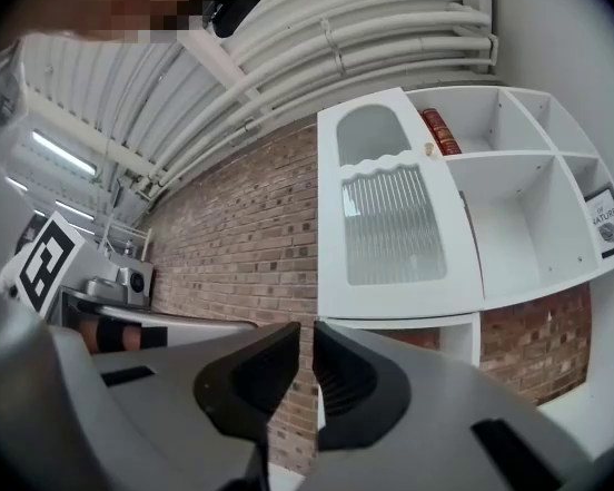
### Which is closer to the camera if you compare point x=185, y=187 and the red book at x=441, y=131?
red book at x=441, y=131

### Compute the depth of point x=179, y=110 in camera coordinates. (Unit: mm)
1204

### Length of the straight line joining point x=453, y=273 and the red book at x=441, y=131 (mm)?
430

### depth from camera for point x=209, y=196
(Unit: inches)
53.1

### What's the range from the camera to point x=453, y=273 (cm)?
23.3

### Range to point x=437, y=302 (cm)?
23.5

